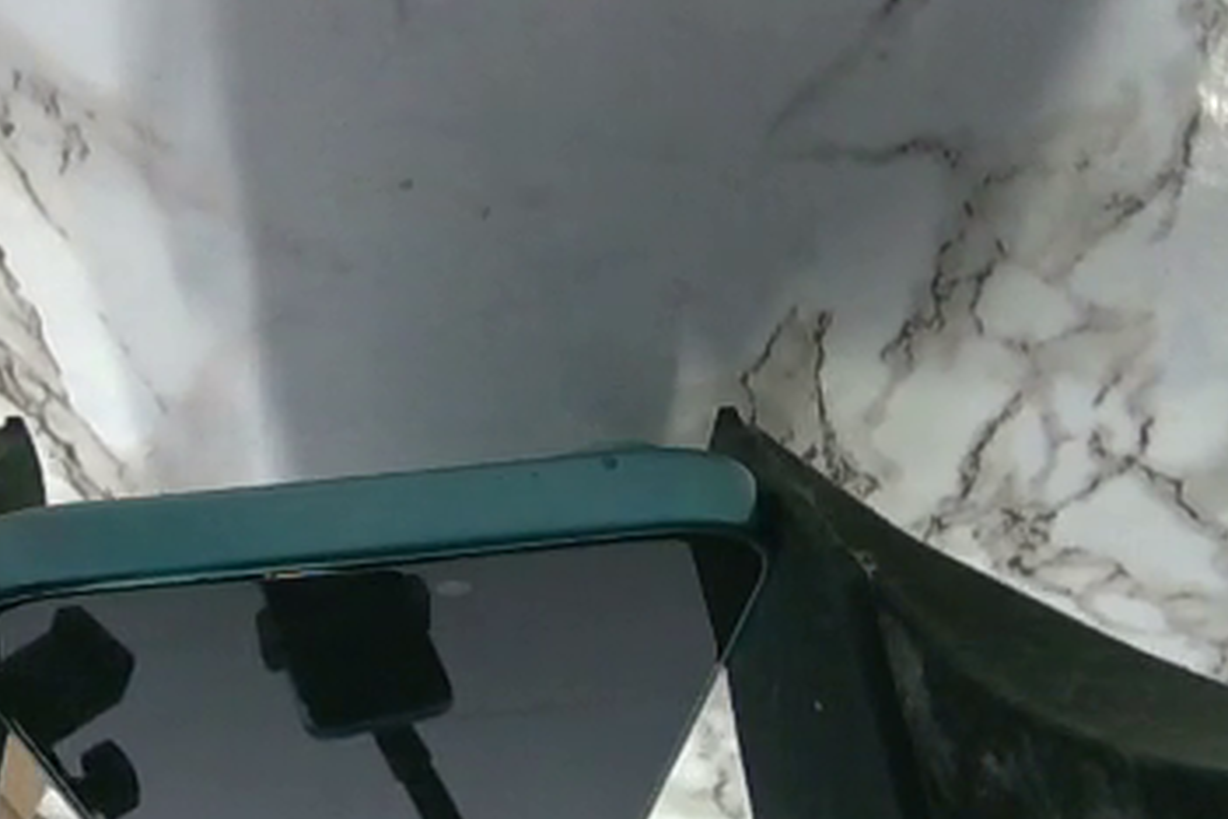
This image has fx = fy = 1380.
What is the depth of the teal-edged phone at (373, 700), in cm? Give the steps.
Actual size ≈ 6.7 cm
Opposite edges: (21, 736), (717, 666)
Size in the image = √((717 − 21)² + (736 − 666)²) = 700 px
Distance from the camera = focal length × actual size / size in the image = 1380 × 6.7 / 700 = 13.2 cm
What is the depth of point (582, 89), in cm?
13.4
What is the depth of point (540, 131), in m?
0.14
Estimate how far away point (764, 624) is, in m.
0.12
